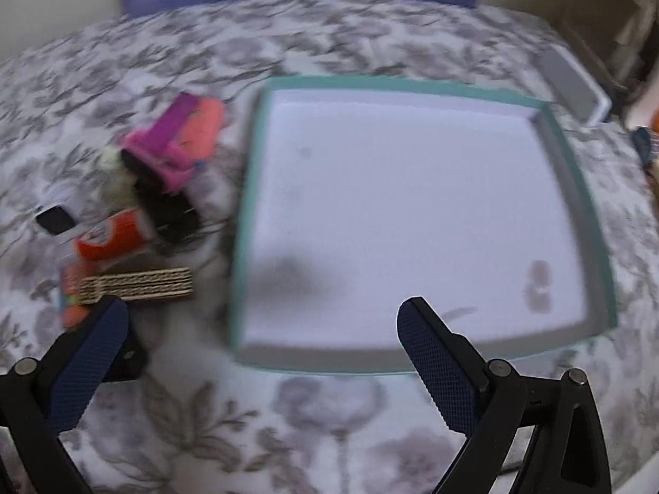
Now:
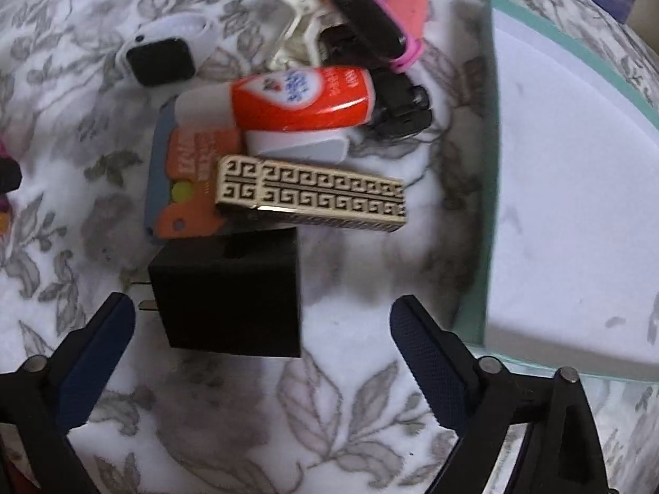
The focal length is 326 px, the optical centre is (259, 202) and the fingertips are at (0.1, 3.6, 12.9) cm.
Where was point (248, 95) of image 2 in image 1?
[83, 244]
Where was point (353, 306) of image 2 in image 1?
[177, 348]
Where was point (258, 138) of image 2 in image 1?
[97, 264]
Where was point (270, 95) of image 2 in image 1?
[92, 241]
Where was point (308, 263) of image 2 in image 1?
[146, 326]
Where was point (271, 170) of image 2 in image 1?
[104, 281]
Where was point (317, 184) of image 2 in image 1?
[130, 283]
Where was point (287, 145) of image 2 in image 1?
[113, 263]
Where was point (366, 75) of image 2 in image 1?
[140, 213]
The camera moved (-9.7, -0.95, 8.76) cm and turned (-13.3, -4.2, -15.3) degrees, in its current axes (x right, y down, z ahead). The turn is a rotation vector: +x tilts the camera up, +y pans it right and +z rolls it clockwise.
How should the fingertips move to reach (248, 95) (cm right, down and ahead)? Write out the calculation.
Same point in image 1: (83, 244)
Lens distortion: too large to triangulate
Depth ≈ 11.3 cm
Right of the camera ≈ -0.4 cm
Down from the camera ≈ -3.9 cm
From the fingertips = (right, down, depth) - fingertips = (-0.4, -3.9, 11.3) - (0.1, 3.6, 12.9) = (-0.5, -7.5, -1.6) cm
Is that point where the fingertips would close? no
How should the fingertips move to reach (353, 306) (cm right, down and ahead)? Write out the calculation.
Same point in image 1: (177, 348)
Lens distortion: too large to triangulate
Depth ≈ 12.7 cm
Right of the camera ≈ 3.9 cm
Down from the camera ≈ 4.3 cm
From the fingertips = (right, down, depth) - fingertips = (3.9, 4.3, 12.7) - (0.1, 3.6, 12.9) = (3.8, 0.7, -0.2) cm
Is that point where the fingertips would close? maybe
